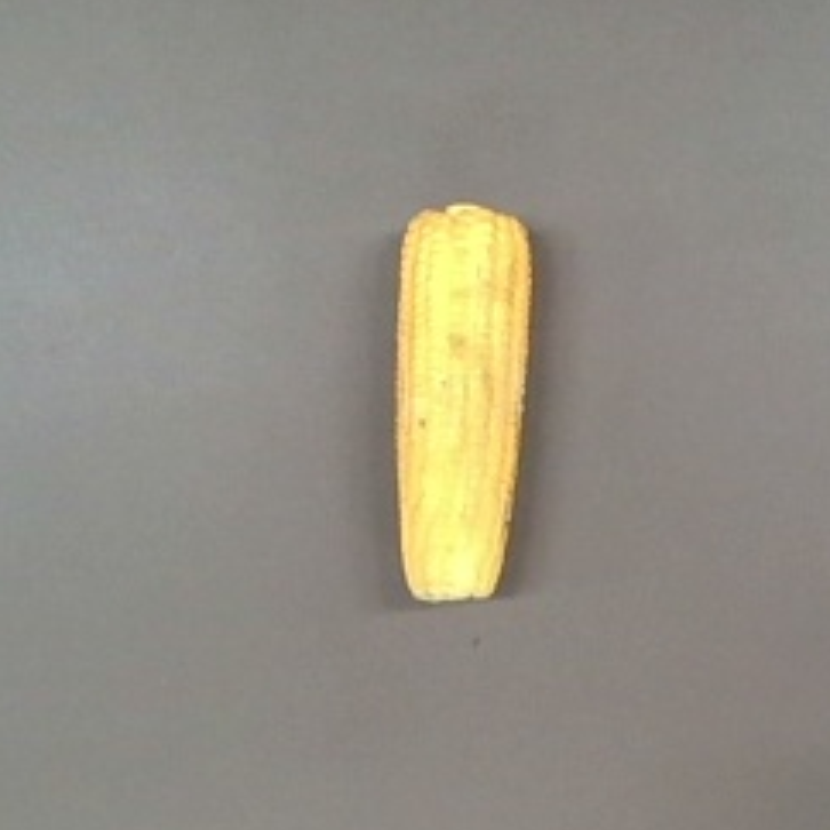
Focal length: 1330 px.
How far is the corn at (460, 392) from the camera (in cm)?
51.6
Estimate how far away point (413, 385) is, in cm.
51.6
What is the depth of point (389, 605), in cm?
56.8
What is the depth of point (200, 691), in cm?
57.0
